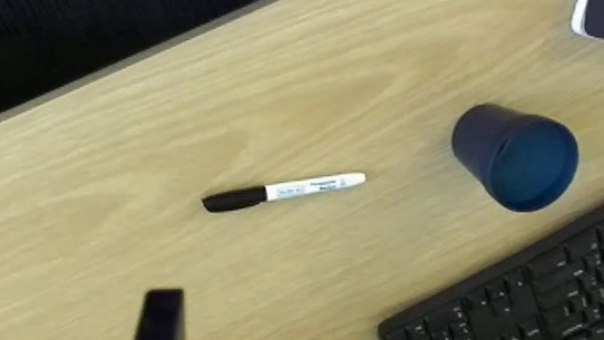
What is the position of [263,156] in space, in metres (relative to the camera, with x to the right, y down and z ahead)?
(-0.032, -0.011, 0.671)

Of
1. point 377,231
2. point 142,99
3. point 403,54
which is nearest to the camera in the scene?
point 142,99

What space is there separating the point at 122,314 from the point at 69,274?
2.32 inches

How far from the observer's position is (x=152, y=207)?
66.0cm

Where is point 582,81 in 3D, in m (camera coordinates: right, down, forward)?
(0.242, -0.075, 0.730)

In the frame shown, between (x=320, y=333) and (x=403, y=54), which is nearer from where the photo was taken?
(x=403, y=54)

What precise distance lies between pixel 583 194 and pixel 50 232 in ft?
1.572

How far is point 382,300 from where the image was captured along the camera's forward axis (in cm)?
75.4

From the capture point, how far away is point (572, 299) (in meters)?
0.786

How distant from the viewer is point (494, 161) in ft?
2.095

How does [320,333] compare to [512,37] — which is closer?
[512,37]

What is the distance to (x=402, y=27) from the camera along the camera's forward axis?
2.185ft

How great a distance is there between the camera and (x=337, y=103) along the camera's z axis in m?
0.673

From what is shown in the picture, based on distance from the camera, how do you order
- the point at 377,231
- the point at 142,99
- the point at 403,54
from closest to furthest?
the point at 142,99
the point at 403,54
the point at 377,231

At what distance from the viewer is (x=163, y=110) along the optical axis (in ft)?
2.083

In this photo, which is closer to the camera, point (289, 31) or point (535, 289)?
point (289, 31)

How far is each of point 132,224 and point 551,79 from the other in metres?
0.378

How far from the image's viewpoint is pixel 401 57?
2.215ft

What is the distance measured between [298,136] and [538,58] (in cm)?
21.7

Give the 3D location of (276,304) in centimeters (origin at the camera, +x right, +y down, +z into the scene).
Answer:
(-2.3, 12.1, 72.5)

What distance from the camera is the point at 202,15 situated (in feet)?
4.476

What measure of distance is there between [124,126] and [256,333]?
228mm

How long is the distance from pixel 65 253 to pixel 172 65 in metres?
0.177
